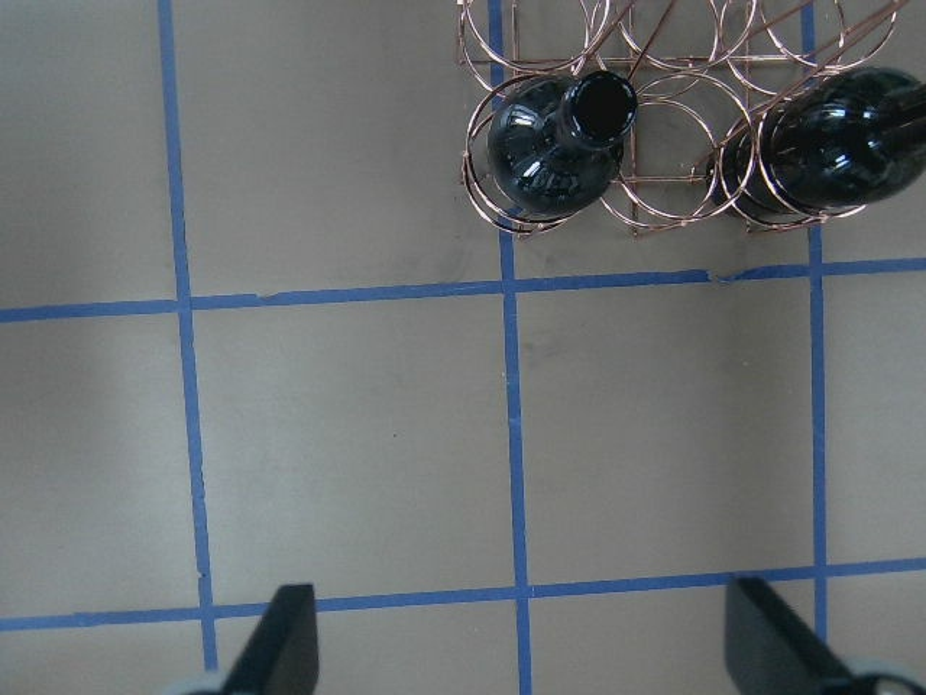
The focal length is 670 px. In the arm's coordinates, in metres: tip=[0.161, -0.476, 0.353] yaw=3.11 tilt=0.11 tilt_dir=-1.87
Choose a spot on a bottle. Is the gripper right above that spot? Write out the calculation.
Bottle: pixel (557, 131)
Going straight down, the gripper lands at: (469, 422)
Error right in the picture ≈ 0.033 m
Error up in the picture ≈ 0.149 m
Picture right, in the arm's axes = (cos(yaw), sin(yaw)) = (cos(3.11), sin(3.11)) = (-1.000, 0.032)
Picture up, in the arm's axes = (-sin(yaw), cos(yaw)) = (-0.032, -1.000)
Move = error right × picture right + error up × picture up = 0.033 × (-1.000, 0.032) + 0.149 × (-0.032, -1.000) = (-0.038, -0.148) m
New position = tip + move = (0.161, -0.476) + (-0.038, -0.148) = (0.123, -0.624) m
Length of the move = √((-0.038)² + (-0.148)²) = 0.153 m
Lined up (within 0.02 m)? 0.153 ≥ 0.02, so no
